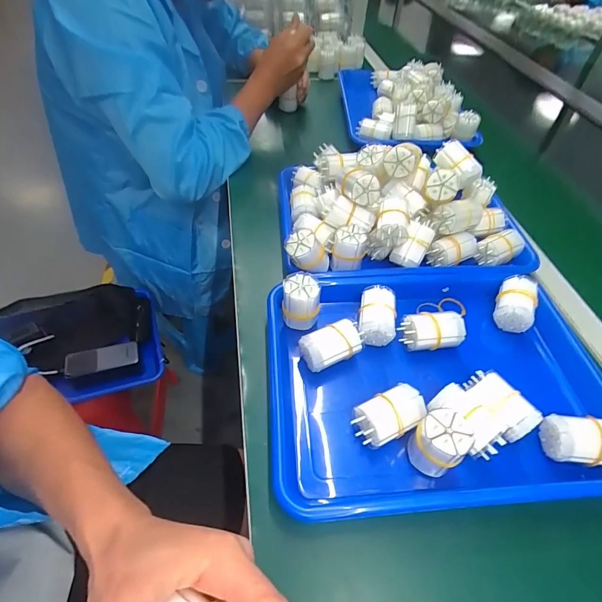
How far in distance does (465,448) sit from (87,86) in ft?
2.183

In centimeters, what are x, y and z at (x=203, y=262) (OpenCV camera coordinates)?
(-21.9, -8.6, 82.5)

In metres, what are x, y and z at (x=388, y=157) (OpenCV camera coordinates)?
(0.113, -0.185, 0.472)

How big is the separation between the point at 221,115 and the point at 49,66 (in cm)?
26.5

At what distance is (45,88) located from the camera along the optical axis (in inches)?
23.89

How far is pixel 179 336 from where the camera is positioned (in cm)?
112.7

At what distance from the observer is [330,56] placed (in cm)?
95.8

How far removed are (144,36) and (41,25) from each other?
159 mm

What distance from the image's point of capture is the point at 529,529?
0.298 m

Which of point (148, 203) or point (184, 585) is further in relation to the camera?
point (148, 203)

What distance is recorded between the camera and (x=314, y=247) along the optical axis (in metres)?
0.423

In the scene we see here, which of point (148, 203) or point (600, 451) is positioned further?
point (148, 203)

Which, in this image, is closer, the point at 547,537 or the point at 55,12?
the point at 547,537

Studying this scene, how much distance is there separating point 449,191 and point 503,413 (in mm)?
271

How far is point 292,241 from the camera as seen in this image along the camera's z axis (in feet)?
1.419

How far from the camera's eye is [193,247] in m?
0.787

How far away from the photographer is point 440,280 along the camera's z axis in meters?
0.447

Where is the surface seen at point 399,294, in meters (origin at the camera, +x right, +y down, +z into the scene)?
(0.123, -0.008, 0.454)

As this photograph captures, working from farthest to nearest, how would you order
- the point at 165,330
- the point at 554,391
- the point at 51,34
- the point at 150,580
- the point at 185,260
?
the point at 165,330 → the point at 185,260 → the point at 51,34 → the point at 554,391 → the point at 150,580

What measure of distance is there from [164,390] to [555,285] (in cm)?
110.1

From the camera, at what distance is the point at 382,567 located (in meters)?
0.285

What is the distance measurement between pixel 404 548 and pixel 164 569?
192mm

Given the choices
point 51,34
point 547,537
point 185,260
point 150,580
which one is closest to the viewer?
point 150,580
